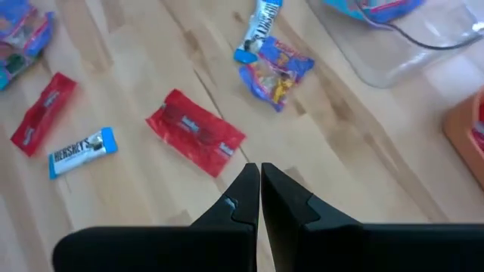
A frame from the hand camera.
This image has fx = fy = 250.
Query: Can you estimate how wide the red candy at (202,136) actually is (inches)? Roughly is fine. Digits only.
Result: 2
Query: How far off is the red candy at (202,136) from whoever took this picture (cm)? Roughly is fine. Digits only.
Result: 29
